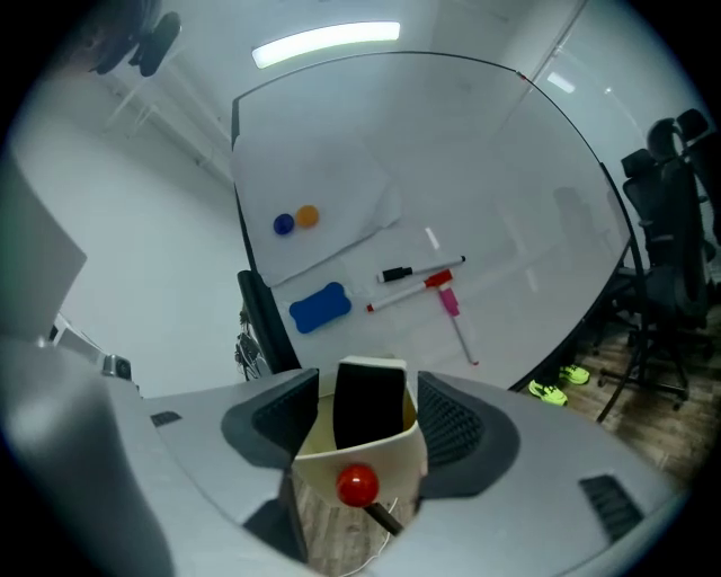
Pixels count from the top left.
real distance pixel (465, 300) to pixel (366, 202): 17.9 centimetres.
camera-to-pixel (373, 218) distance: 20.6 centimetres.
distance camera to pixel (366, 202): 20.9 centimetres.
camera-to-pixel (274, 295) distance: 20.7 centimetres.
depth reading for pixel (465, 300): 19.4 centimetres.
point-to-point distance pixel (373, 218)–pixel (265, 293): 17.1 centimetres.
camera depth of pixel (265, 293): 20.7 centimetres.
